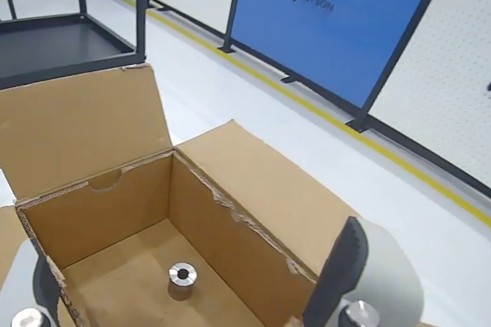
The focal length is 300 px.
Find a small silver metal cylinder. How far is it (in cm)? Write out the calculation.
Position in the image: (182, 273)
Opposite edges: (182, 262), (182, 299)
Apparent size = 299 - 262 = 37 px
Real size ≈ 5.4 cm
Depth = focal length · real size / apparent size = 300 · 5.4 / 37 = 43.8 cm
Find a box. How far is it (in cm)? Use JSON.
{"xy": [115, 202], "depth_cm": 45.1}
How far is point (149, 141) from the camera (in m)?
0.43
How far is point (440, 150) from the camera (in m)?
1.88
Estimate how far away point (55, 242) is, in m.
0.42
